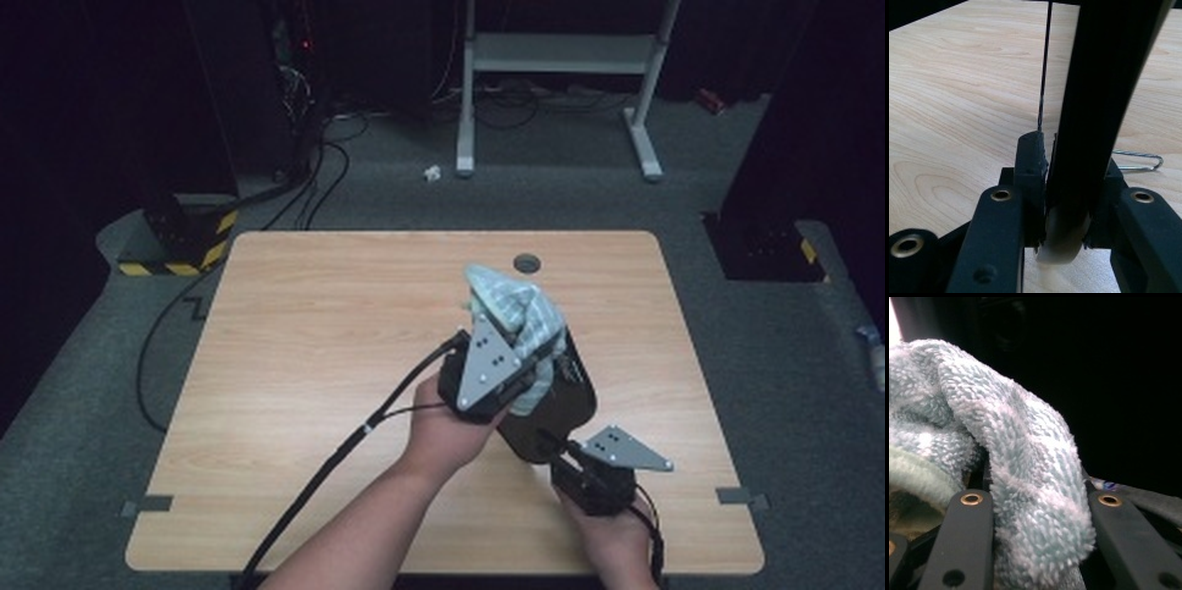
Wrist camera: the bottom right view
(1) Can you tell how far the surface at <1092, 356> is from the camera? Answer in centimeters. Digits only.
Solution: 106.1
(2) How far does the camera sit from the surface at <929, 540>? Answer in centimeters. Digits only.
Solution: 6.7
(3) I'm wondering how far the surface at <997, 321> is from the surface at <1118, 510>. Answer in centimeters. Digits only.
Solution: 140.3
